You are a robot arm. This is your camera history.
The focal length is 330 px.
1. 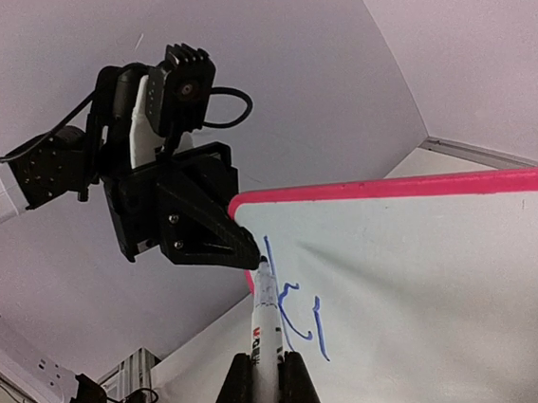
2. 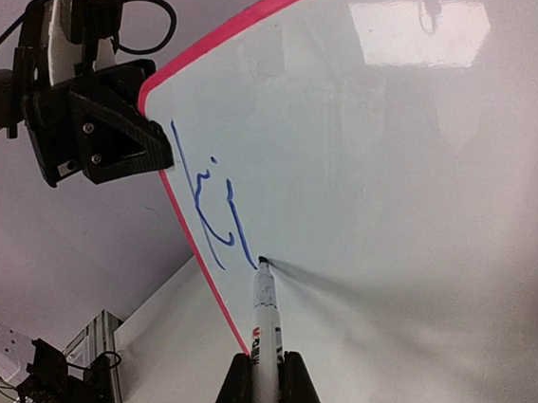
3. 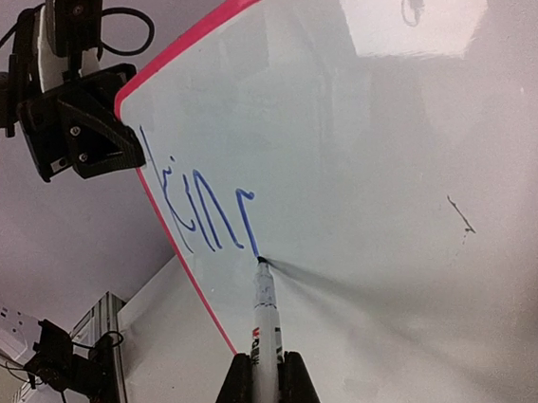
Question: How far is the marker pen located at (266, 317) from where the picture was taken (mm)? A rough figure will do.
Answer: It's about 107 mm away.

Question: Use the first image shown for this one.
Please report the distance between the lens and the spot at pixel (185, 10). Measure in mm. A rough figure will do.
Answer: The depth is 443 mm.

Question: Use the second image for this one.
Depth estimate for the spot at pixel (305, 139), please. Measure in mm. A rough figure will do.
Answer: About 99 mm from the camera.

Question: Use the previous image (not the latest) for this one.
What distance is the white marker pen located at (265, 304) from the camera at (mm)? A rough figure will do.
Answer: Roughly 111 mm.

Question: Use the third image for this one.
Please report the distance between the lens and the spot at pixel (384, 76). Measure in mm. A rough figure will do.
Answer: Looks like 68 mm.

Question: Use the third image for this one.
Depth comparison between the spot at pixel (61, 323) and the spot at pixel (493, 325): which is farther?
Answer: Probably the spot at pixel (61, 323).

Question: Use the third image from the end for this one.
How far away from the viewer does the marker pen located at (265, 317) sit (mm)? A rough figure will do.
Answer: Approximately 106 mm.

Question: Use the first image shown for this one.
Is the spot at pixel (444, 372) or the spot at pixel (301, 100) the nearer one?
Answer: The spot at pixel (444, 372) is in front.

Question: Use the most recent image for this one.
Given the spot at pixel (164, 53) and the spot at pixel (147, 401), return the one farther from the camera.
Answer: The spot at pixel (147, 401) lies farther out.

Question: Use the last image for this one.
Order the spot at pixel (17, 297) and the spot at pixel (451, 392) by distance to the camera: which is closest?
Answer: Should be the spot at pixel (451, 392).

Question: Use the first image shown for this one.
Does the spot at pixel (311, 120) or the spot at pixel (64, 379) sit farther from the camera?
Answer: The more distant is the spot at pixel (311, 120).

